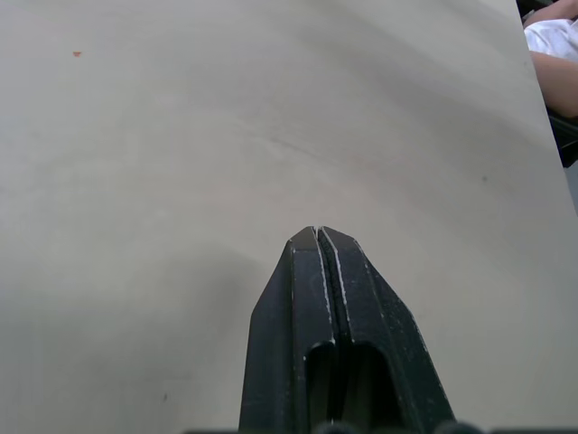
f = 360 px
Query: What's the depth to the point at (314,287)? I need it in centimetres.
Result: 6.7 cm.
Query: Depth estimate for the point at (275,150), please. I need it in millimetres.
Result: 193 mm.
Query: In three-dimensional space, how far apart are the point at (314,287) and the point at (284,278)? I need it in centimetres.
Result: 0.8 cm.
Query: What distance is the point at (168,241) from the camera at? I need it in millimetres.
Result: 144 mm.
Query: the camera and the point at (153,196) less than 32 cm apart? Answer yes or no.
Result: Yes.
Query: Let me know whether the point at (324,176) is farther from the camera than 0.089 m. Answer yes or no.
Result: Yes.
